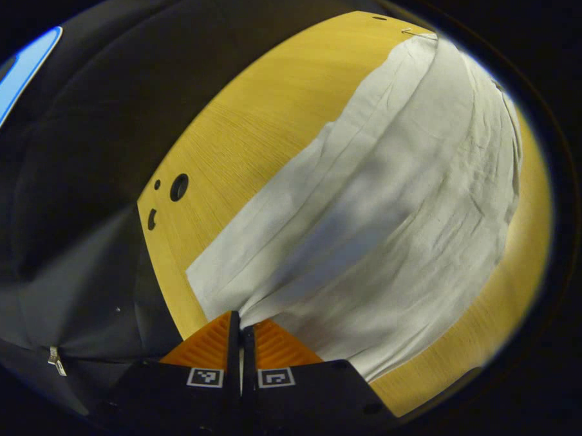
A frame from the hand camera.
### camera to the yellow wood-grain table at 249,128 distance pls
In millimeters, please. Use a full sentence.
In camera coordinates, the yellow wood-grain table at 249,128 has a depth of 287mm.

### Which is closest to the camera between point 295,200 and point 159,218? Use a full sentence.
Checking point 295,200 against point 159,218, the one with less depth is point 295,200.

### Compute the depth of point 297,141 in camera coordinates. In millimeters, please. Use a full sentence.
Point 297,141 has a depth from the camera of 238mm.

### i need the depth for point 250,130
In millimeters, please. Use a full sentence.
The z-distance from the camera to point 250,130 is 284mm.

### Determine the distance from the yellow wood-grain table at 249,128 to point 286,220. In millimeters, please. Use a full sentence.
The segment joining the yellow wood-grain table at 249,128 and point 286,220 has a length of 197mm.

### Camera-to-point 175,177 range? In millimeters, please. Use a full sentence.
The camera is separated from point 175,177 by 354mm.

